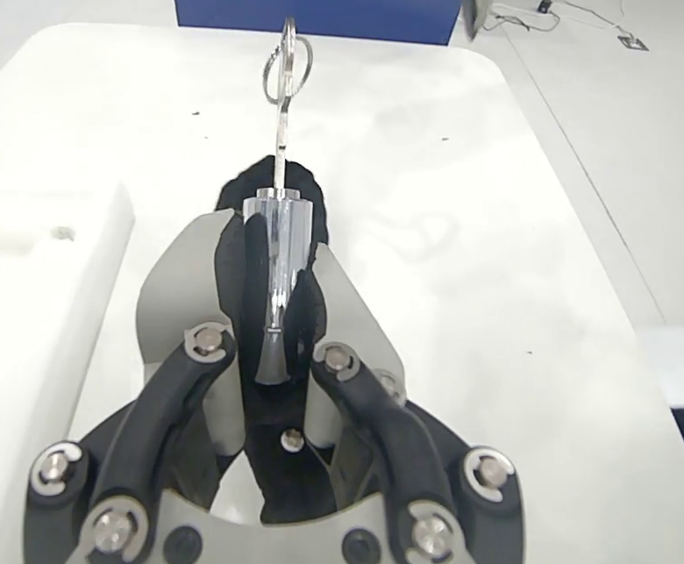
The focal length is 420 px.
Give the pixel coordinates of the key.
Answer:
[283,132]

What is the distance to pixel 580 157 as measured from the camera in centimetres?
155.9

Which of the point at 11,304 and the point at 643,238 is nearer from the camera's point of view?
the point at 11,304

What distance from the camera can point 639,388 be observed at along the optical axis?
306 millimetres

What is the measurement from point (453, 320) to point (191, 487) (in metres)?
0.255

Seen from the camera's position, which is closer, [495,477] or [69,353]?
[495,477]

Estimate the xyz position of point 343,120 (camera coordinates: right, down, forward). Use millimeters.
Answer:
(2, -169, 436)

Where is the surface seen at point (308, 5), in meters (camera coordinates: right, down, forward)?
(-0.043, -0.377, 0.543)

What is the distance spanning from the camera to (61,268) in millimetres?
243

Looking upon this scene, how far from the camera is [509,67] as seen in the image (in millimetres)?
1875

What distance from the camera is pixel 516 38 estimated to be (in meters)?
2.047

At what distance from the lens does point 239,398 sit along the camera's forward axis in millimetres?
95

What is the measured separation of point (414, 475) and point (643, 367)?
31.4 centimetres

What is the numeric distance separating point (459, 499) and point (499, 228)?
0.331 meters

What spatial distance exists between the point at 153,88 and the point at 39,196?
21.8 cm

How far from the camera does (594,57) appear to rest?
6.675 feet

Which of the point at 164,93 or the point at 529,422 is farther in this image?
the point at 164,93

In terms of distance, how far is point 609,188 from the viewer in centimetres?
148.7
